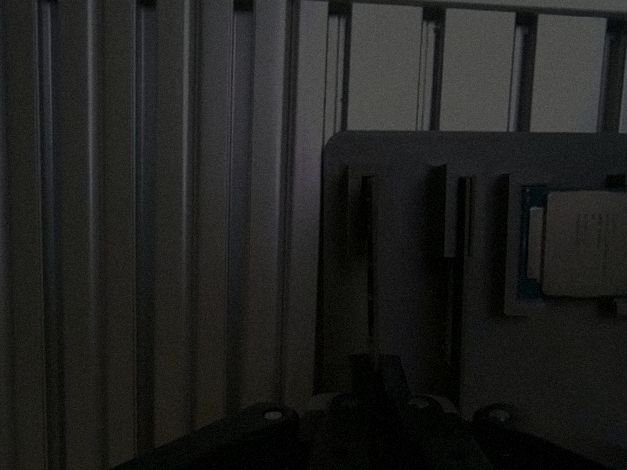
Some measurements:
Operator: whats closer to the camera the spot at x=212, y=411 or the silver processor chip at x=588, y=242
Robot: silver processor chip at x=588, y=242
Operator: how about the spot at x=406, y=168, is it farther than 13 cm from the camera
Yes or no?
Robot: Yes
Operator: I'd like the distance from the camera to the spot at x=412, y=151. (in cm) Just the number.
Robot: 19.5
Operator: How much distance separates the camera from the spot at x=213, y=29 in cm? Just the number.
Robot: 20.0
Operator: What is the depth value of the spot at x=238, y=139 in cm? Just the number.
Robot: 20.4
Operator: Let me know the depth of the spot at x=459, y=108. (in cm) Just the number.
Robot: 19.9
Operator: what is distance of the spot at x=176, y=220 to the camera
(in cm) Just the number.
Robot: 20.5
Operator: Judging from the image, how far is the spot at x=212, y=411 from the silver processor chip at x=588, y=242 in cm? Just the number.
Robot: 17.5
